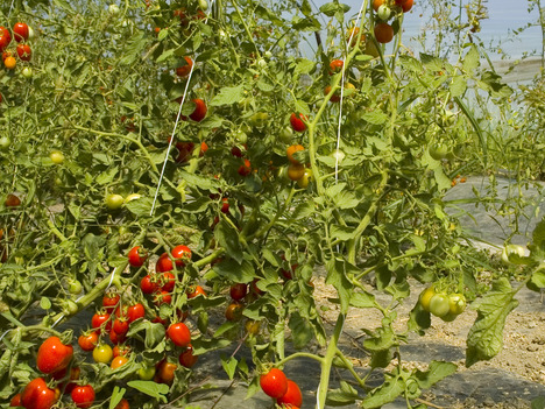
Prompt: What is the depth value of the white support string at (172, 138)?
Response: 149 centimeters

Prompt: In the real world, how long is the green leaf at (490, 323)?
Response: 11 centimeters

